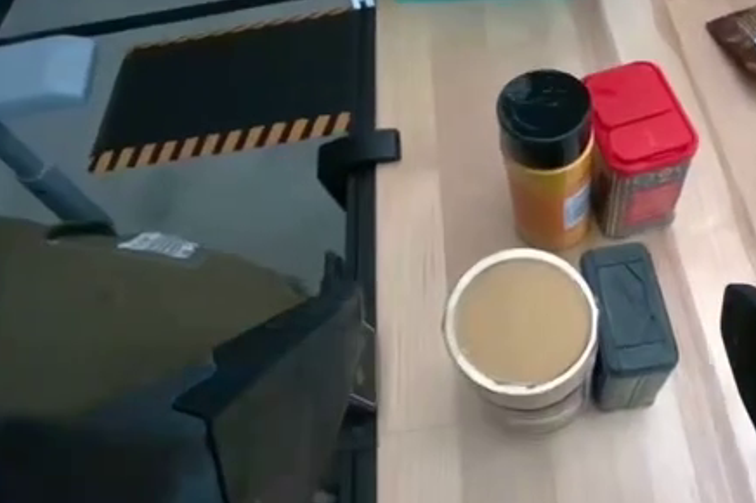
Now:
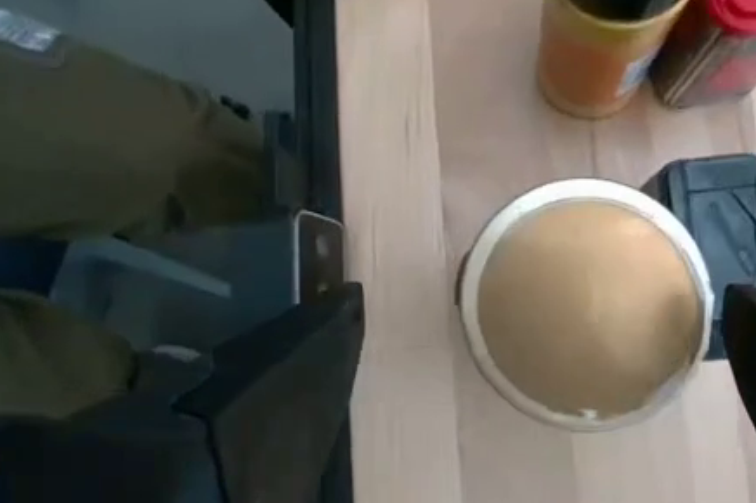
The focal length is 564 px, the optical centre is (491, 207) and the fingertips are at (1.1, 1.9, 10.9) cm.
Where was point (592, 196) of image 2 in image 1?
[517, 257]
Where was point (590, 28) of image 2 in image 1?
[533, 178]
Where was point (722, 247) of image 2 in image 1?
[623, 302]
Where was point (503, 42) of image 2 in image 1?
[489, 205]
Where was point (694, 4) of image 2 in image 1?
[601, 161]
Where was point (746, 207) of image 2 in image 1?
[636, 274]
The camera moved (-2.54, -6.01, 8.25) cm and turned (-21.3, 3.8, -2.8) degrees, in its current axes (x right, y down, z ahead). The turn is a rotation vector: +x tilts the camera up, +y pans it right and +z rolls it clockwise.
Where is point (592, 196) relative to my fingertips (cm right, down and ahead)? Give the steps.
In image 1: (517, 257)
Lens distortion: small
Corrected for the turn = (517, 257) rotated by (21.3, -3.8, 2.8) degrees = (482, 43)
Parallax in y = 43 - 196 = -153 px
Pixels from centre = 43 - 207 = -164 px
Depth = (focal length * move down - pixels from centre * move ahead) / parallax = (564 * (-6.01) - (-164) * 8.25) / (-153) = (-3389.64 - (-1353)) / (-153) = -2036.64 / (-153) = 13.3 cm
Right of the camera = (x - centre x) * depth / focal length = (592 - 491) * 13.3 / 564 = 2.4 cm
Down from the camera = (y - centre y) * depth / focal length = (196 - 207) * 13.3 / 564 = -0.3 cm
From the fingertips = (right, down, depth) - fingertips = (2.4, -0.3, 13.3) - (1.1, 1.9, 10.9) = (1.3, -2.2, 2.4) cm
Would the fingertips close on that exact spot? no
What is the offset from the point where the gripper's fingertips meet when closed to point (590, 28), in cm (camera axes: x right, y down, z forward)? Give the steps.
In image 1: (533, 178)
Lens distortion: small
Corrected for the turn = (533, 178) rotated by (21.3, -3.8, 2.8) degrees = (504, -45)
Parallax in x = 504 - 590 = -86 px
Pixels from centre = 504 - 491 = 13 px
Depth = (focal length * move right - pixels from centre * move ahead) / parallax = (564 * (-2.54) - 13 * 8.25) / (-86) = (-1432.56 - 107.25) / (-86) = -1539.81 / (-86) = 17.9 cm
Right of the camera = (x - centre x) * depth / focal length = (590 - 491) * 17.9 / 564 = 3.1 cm
Down from the camera = (y - centre y) * depth / focal length = (28 - 207) * 17.9 / 564 = -5.7 cm
From the fingertips = (right, down, depth) - fingertips = (3.1, -5.7, 17.9) - (1.1, 1.9, 10.9) = (2.0, -7.6, 7.0) cm
Would the fingertips close on that exact spot? no
